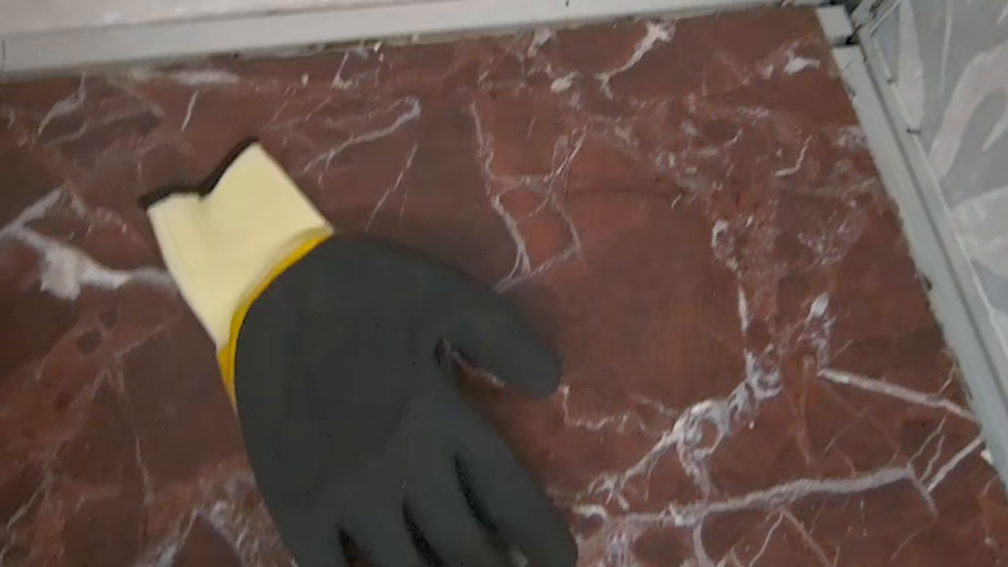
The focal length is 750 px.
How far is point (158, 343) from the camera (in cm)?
34.5
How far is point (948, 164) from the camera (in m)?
0.484
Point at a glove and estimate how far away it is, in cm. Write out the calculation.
Position in the image: (343, 327)
Opposite edges: (247, 450), (515, 312)
Span in pixels = sqrt((515 - 247)^2 + (450 - 312)^2) = 301 px
Actual span ≈ 12.4 cm
Distance = focal length * actual span / span in pixels = 750 * 12.4 / 301 = 30.9 cm
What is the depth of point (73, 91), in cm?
38.4
